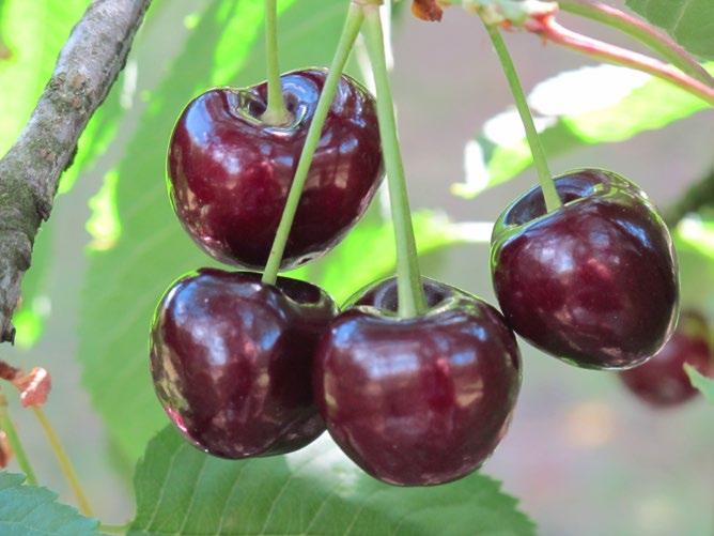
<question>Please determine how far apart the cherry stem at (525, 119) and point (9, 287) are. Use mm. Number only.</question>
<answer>64</answer>
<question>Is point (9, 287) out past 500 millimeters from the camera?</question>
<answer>no</answer>
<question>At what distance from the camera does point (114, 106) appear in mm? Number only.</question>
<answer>344</answer>
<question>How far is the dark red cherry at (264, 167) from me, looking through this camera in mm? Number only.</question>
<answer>234</answer>
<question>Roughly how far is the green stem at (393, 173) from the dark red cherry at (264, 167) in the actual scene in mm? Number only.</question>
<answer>20</answer>
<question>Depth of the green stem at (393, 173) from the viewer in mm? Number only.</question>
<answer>221</answer>
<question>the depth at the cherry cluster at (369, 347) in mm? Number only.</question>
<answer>216</answer>
